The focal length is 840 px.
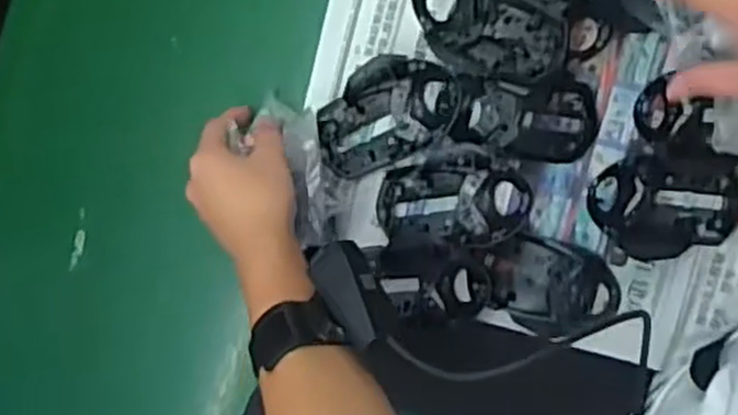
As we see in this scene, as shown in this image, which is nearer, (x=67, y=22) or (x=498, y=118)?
(x=498, y=118)

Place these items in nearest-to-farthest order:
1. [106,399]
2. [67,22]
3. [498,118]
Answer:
[498,118] < [67,22] < [106,399]

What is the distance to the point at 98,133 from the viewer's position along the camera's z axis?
71.1cm

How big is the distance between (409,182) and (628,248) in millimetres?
172

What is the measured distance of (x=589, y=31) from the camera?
635 mm

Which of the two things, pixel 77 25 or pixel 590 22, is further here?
pixel 77 25

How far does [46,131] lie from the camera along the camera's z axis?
70.7 centimetres

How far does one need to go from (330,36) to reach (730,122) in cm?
30.6

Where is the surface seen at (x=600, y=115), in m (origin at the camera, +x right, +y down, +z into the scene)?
(0.176, -0.070, 0.641)

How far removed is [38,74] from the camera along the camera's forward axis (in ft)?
2.305

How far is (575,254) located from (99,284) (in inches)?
15.92

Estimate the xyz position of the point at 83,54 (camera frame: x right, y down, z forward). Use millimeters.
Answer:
(-237, -127, 702)

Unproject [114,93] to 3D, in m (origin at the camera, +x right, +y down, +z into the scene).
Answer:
(-0.213, -0.095, 0.707)

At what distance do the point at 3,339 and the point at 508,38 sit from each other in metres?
0.492

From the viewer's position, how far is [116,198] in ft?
2.362

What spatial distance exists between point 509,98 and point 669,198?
14.7cm

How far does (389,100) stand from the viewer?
2.128ft

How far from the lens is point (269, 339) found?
52.9 centimetres

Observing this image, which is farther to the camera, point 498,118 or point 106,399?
point 106,399

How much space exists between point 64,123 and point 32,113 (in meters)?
0.027

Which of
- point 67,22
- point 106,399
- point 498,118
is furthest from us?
point 106,399

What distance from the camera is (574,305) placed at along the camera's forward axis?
25.07 inches

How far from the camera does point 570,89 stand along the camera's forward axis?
2.078 ft
